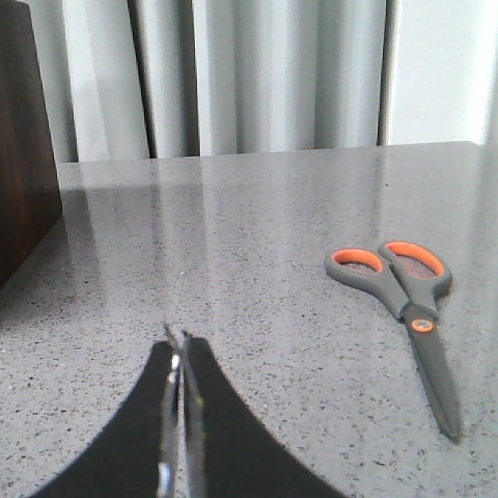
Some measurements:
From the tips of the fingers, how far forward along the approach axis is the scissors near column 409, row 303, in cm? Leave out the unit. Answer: 17.4
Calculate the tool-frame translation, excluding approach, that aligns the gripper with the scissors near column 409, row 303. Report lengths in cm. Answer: right: 14.1 / down: 7.4
